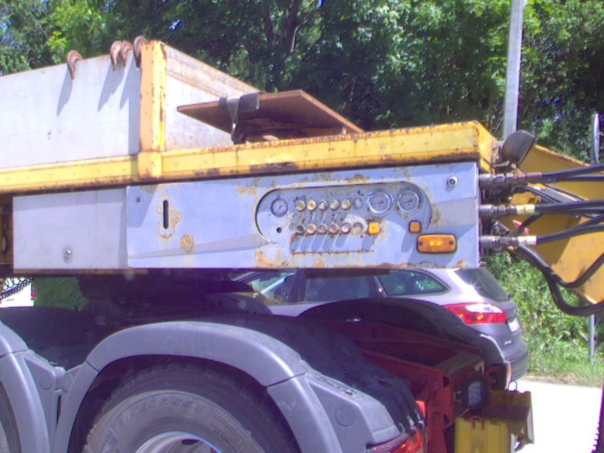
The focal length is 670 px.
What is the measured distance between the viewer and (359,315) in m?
3.96

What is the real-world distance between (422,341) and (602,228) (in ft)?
4.87

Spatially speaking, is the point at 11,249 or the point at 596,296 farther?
the point at 11,249

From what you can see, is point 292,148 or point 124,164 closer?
point 292,148

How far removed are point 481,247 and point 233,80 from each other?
3.76ft

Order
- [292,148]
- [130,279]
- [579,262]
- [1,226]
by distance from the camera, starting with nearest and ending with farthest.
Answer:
[292,148], [579,262], [130,279], [1,226]

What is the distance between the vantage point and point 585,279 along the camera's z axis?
7.75 feet

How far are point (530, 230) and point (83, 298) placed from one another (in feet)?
6.80

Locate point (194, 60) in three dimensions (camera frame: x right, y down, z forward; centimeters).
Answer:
(-42, -62, 256)

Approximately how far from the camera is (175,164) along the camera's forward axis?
230 centimetres

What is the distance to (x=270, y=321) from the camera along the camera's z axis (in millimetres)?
4017

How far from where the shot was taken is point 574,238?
2.38 meters

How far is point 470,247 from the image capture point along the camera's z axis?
218 cm

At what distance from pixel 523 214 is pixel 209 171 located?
1.09 metres

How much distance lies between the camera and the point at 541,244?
6.84 ft

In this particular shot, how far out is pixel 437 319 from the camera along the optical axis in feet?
13.2

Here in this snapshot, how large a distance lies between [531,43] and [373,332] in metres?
1.81

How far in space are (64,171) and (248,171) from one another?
764mm

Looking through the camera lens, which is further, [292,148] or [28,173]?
[28,173]

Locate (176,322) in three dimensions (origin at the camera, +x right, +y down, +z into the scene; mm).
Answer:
(-652, 481, 3402)

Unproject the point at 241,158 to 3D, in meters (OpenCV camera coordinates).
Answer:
(-0.20, -0.22, 2.22)

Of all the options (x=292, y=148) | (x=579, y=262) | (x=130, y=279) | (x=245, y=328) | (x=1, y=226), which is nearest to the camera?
(x=292, y=148)

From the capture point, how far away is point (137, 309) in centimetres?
343
